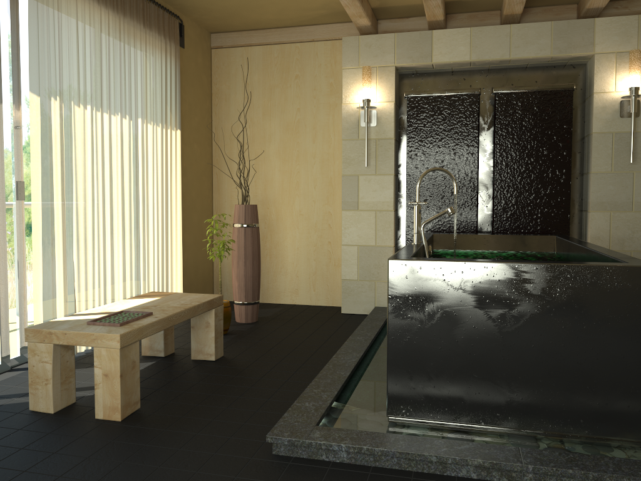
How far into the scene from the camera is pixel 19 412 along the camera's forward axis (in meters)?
2.63

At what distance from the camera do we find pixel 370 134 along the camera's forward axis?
4809 mm

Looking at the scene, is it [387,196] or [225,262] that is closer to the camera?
[387,196]

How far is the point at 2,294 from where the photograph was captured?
3.24 metres

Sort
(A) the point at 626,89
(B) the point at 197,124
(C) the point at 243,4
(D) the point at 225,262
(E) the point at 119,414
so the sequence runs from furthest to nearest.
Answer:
(D) the point at 225,262, (B) the point at 197,124, (C) the point at 243,4, (A) the point at 626,89, (E) the point at 119,414

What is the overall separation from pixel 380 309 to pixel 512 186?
1.49 meters

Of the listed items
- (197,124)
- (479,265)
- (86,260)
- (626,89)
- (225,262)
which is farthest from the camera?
(225,262)

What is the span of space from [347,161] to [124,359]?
285 centimetres

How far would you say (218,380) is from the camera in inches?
122

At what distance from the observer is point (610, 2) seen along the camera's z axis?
180 inches

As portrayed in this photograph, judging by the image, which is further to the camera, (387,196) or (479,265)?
(387,196)

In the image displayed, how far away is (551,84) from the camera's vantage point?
4.71 meters

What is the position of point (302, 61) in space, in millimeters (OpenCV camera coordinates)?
(-169, -1619, 5258)

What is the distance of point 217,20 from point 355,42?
52.3 inches

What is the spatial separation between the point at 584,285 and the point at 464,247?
197 cm

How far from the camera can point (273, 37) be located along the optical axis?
17.4 feet

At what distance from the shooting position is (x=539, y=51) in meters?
4.44

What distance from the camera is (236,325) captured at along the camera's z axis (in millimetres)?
4489

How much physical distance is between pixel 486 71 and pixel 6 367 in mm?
4256

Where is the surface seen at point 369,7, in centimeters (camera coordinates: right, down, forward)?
(40, -187, 463)

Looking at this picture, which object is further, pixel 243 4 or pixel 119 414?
pixel 243 4

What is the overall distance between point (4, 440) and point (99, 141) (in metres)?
2.07

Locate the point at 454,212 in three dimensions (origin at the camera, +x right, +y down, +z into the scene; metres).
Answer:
(0.79, -0.11, 3.27)
